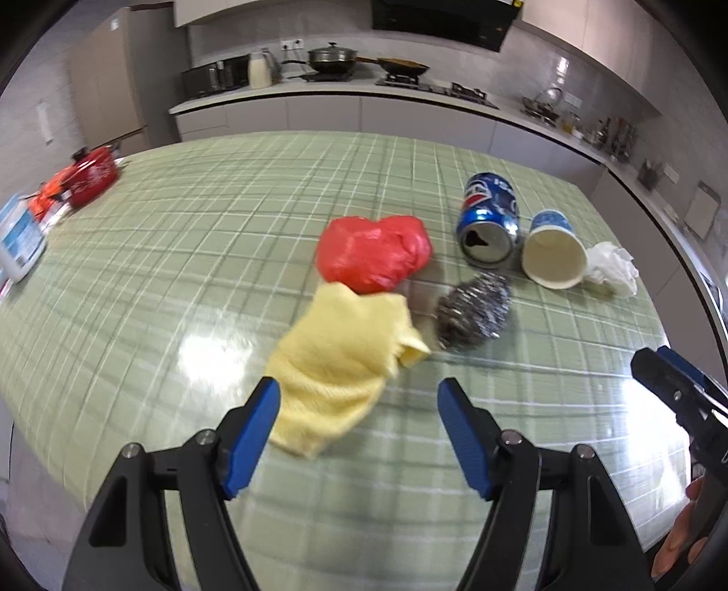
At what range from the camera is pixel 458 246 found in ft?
0.888

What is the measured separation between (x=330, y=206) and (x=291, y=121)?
4.885 ft

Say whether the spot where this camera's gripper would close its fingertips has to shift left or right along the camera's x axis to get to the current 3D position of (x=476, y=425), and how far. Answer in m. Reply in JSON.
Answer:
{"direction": "right", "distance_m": 0.041}

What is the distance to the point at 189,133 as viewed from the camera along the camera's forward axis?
1398 mm

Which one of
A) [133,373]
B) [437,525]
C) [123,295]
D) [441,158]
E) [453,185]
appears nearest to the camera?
[437,525]

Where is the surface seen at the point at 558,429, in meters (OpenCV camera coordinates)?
(0.158, 0.093, 0.158)

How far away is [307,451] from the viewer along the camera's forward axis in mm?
154

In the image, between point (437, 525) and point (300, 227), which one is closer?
point (437, 525)

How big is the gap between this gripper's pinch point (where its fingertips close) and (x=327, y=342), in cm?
3.4

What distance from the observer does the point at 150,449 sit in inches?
5.47

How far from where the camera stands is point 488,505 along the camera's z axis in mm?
131

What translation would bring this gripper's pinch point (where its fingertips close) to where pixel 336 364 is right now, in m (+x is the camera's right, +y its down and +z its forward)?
(-0.010, -0.004, 0.023)

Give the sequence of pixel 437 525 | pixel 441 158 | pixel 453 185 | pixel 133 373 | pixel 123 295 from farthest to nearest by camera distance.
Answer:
pixel 441 158, pixel 453 185, pixel 123 295, pixel 133 373, pixel 437 525

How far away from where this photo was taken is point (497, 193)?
9.45 inches

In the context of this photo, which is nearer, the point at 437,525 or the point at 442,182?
the point at 437,525

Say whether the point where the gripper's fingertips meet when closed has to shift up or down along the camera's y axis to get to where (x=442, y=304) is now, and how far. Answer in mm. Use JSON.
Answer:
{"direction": "up", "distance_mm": 39}

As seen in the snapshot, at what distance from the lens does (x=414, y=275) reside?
242 millimetres

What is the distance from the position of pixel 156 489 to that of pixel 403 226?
0.735ft

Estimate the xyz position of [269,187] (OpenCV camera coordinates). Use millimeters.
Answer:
(-113, -163, 329)

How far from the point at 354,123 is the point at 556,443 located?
1660 millimetres

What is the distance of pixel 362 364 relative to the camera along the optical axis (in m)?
0.153

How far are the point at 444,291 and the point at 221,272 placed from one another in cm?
20.4

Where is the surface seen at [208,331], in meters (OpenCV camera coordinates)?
(-0.117, 0.017, 0.200)

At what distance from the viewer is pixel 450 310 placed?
18.0 cm

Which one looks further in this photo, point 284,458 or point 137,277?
point 137,277

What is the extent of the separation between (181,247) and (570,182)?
2.037 m

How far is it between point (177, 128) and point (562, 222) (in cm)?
227.9
